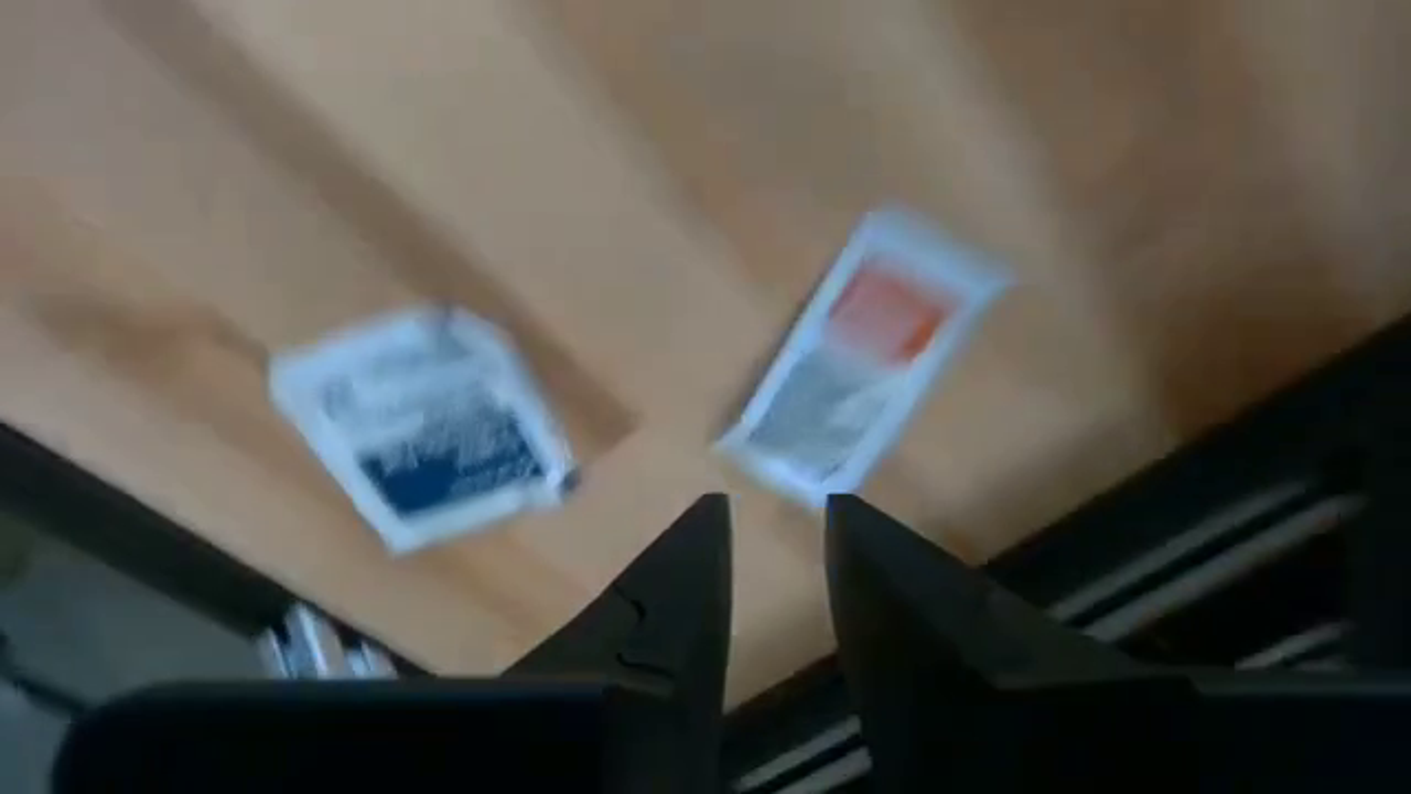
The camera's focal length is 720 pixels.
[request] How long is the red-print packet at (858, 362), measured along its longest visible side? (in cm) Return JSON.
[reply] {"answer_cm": 7.1}
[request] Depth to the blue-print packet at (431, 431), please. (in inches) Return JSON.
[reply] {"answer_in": 6.3}
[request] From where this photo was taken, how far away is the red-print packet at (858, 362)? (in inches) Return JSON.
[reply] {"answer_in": 6.3}
